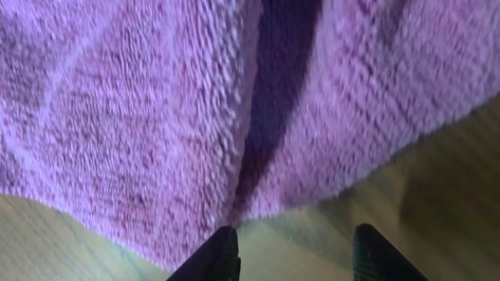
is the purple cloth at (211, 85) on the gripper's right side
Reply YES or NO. NO.
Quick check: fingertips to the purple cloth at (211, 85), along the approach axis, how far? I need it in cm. 2.4 centimetres or so.
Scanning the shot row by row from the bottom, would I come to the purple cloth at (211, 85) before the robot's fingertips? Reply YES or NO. NO.
